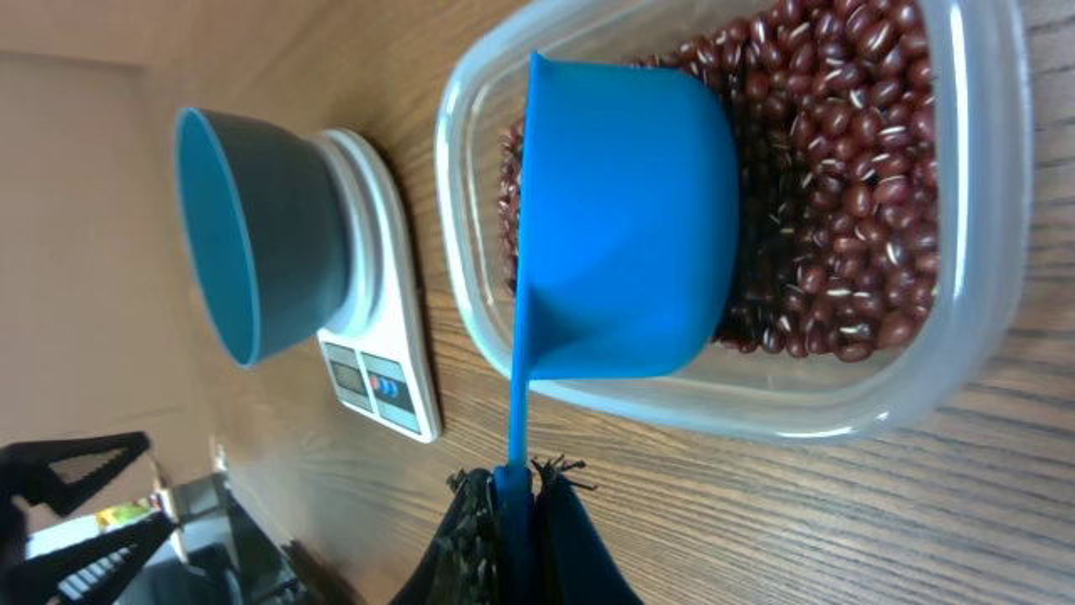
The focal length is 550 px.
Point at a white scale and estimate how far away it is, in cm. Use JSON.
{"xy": [372, 335], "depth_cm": 38.6}
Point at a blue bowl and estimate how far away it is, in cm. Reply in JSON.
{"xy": [262, 219], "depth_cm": 29.2}
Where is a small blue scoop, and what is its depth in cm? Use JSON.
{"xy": [629, 226], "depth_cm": 11.6}
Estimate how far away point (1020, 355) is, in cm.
14.3
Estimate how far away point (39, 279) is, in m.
0.88
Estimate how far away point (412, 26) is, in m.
0.32
